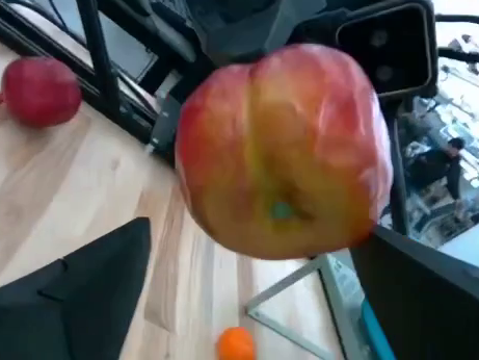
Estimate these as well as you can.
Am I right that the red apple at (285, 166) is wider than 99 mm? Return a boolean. False
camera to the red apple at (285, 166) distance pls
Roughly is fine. Around 8 cm.
